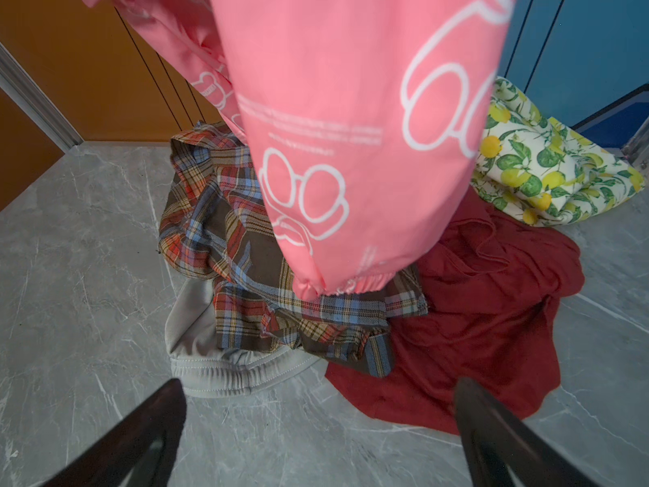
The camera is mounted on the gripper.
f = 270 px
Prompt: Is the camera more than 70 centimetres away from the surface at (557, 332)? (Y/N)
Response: N

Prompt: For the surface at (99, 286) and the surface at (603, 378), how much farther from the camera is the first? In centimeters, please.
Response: 14.1

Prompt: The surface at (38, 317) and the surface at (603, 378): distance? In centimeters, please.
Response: 69.3

